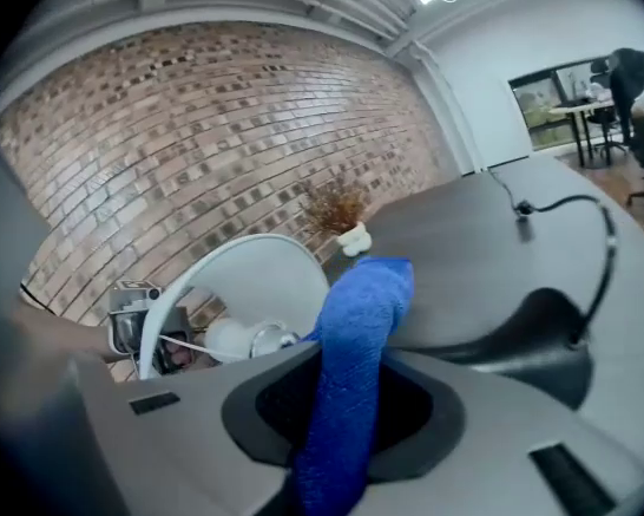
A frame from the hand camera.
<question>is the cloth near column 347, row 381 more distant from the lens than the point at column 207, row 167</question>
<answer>no</answer>
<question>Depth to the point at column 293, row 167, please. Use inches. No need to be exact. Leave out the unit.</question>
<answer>30</answer>
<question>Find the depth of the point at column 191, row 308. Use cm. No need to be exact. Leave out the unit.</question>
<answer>52</answer>
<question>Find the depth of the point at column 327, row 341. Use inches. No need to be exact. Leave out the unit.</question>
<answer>4</answer>
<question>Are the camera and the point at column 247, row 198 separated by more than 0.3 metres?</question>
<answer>yes</answer>
